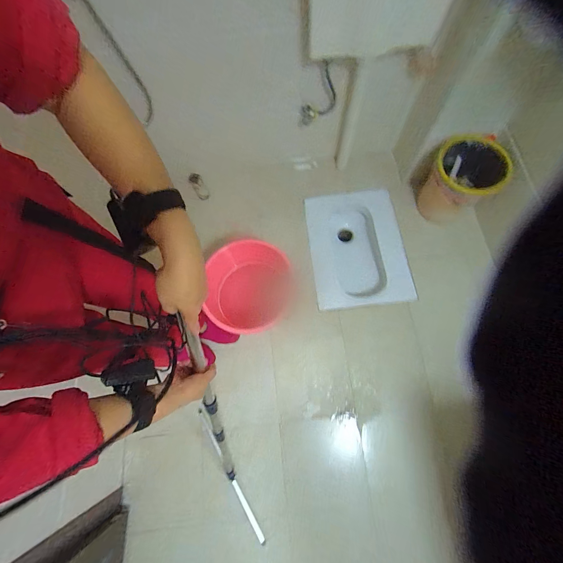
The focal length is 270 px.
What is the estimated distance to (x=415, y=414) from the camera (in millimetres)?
1034

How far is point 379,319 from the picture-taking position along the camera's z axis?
3.656 feet

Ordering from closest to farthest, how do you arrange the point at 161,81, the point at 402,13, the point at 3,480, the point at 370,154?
the point at 3,480 < the point at 402,13 < the point at 161,81 < the point at 370,154

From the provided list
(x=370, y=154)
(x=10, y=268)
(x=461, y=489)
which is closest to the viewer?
(x=10, y=268)

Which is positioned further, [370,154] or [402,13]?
[370,154]

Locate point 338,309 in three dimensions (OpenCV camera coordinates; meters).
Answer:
(0.242, 0.120, 1.159)

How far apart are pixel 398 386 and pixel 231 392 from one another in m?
0.640

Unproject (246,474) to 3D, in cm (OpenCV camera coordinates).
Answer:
(-12.6, 69.2, 97.7)

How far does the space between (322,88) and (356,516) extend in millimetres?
1491

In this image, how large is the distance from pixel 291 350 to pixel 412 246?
77.8 centimetres

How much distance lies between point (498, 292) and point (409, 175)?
0.635 metres

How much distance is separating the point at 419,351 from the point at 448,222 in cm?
59.8

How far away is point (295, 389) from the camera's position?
3.454 ft

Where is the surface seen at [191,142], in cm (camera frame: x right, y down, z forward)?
(-43.2, -67.1, 131.4)

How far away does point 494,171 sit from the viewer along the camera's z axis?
1.053 metres

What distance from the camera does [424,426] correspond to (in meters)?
1.016

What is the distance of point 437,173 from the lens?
3.905 feet

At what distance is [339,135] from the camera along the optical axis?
47.66 inches

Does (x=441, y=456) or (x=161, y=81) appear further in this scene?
(x=161, y=81)

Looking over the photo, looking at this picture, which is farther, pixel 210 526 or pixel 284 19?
pixel 210 526

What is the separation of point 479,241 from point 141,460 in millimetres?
1573

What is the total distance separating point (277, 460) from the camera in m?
0.997

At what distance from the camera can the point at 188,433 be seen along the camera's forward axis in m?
1.011
